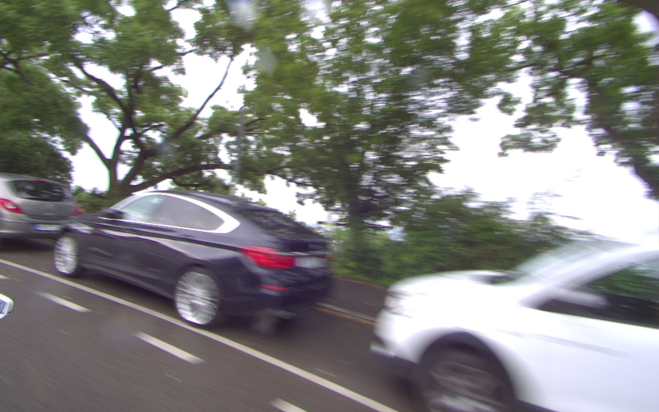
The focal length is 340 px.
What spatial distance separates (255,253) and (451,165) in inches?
288

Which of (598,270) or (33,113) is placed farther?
(33,113)

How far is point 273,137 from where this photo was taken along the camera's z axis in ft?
29.2

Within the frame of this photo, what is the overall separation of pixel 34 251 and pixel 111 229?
3840mm

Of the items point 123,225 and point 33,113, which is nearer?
point 123,225

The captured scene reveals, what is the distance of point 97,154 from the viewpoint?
1489cm

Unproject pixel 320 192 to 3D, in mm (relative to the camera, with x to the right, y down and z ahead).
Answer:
(-602, -1242, 19055)

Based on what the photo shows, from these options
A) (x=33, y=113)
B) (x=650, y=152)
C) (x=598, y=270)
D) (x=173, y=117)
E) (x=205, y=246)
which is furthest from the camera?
(x=173, y=117)

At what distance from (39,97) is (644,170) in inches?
717

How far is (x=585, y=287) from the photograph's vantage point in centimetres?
225

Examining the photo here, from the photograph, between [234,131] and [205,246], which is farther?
[234,131]

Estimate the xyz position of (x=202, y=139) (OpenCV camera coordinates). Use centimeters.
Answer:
(-565, -319, 1492)

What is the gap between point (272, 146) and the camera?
8.37 metres

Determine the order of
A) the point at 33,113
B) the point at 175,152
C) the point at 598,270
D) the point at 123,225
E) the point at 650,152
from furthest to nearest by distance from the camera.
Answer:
1. the point at 175,152
2. the point at 33,113
3. the point at 650,152
4. the point at 123,225
5. the point at 598,270

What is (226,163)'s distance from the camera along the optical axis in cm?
1747

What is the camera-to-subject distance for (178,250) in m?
4.15

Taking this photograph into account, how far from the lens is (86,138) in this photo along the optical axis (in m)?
14.7

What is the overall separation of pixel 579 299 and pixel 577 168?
4.82 m

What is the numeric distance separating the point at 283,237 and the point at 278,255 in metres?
0.24

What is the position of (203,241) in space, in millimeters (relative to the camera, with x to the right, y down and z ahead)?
(-1520, 296, 4034)

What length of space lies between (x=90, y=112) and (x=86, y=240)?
50.9 feet

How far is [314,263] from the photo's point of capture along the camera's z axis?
174 inches

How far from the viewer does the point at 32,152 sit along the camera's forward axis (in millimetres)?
14764
